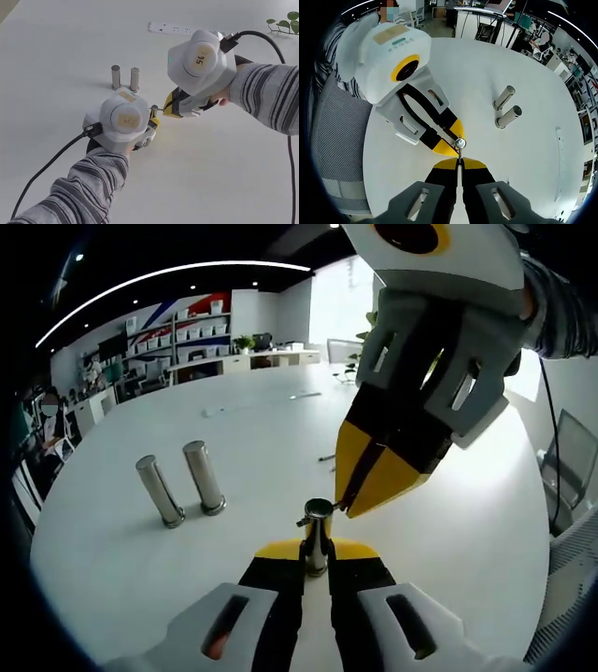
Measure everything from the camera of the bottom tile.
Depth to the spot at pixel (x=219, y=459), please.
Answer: 23.3 cm.
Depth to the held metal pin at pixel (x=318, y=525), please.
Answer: 9.1 cm.
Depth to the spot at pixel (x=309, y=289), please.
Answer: 339.3 cm.
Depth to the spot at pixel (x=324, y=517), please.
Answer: 8.9 cm.
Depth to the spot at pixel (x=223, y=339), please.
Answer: 394.0 cm.
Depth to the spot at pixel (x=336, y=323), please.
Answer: 316.3 cm.
